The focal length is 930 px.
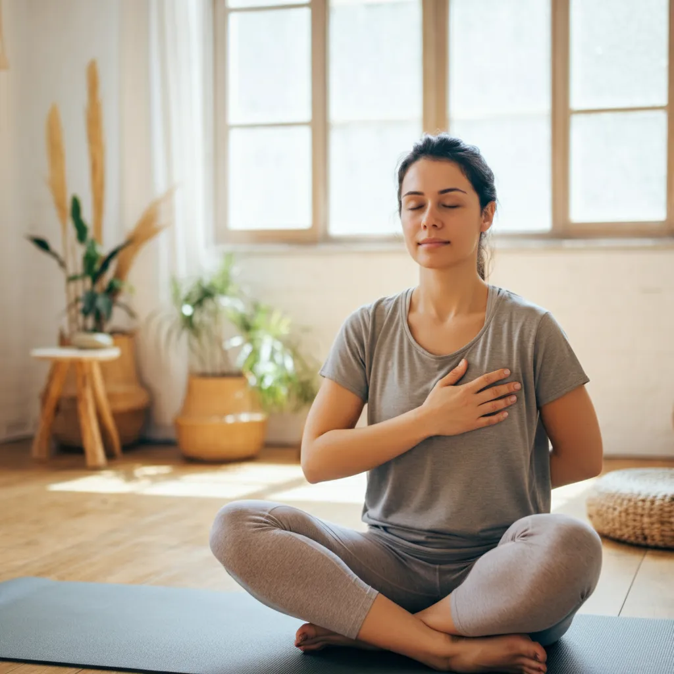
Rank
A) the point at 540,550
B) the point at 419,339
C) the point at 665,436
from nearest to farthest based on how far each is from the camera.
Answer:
the point at 540,550, the point at 419,339, the point at 665,436

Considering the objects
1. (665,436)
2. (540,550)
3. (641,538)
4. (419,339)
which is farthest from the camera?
(665,436)

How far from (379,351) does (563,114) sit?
2621 millimetres

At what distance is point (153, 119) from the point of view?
4.13 metres

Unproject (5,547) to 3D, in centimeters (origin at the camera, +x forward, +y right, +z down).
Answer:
(243, -87, 55)

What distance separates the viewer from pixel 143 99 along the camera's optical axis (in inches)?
163

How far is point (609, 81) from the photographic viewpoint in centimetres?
390

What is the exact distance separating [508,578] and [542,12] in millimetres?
3147

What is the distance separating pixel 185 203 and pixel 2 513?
1.75 meters

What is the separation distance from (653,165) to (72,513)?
2.67m

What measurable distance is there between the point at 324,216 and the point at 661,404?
5.50 feet

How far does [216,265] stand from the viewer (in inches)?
167

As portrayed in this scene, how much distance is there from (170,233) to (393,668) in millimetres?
2920

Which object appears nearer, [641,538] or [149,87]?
[641,538]

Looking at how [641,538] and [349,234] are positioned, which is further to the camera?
[349,234]

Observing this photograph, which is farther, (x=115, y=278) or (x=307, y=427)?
(x=115, y=278)

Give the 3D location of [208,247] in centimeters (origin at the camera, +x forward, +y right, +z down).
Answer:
(430, -59, -41)

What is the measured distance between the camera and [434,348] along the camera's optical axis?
63.3 inches

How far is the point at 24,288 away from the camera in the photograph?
450 cm

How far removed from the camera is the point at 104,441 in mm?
4016

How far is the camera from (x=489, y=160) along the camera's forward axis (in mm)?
4016

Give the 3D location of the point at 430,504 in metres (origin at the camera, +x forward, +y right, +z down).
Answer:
(1.57, 0.16, 0.28)

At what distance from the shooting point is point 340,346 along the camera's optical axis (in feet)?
5.48
